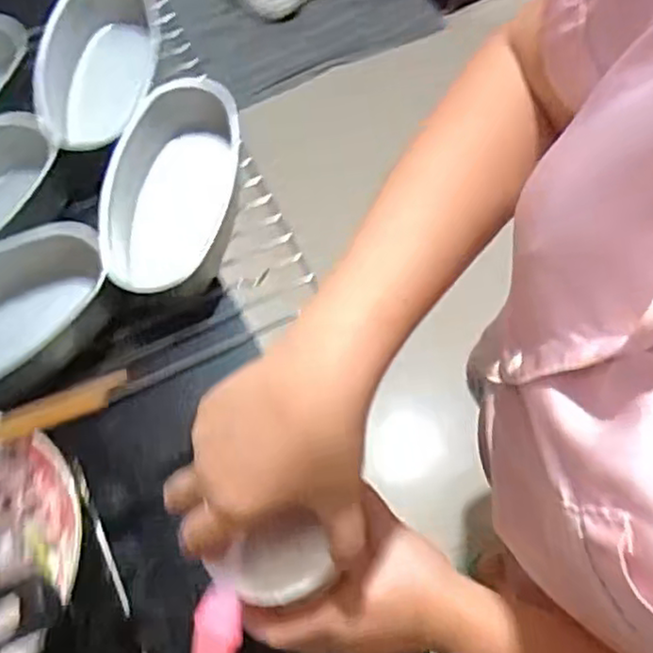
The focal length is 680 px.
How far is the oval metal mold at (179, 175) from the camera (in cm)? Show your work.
Edge pixels: (186, 78), (154, 297)
True size ~ 20.8 cm
Size in the image = sqrt((186 - 154)**2 + (297 - 78)**2) = 221 px
Depth = focal length * true size / size in the image = 680 * 20.8 / 221 = 64.0 cm
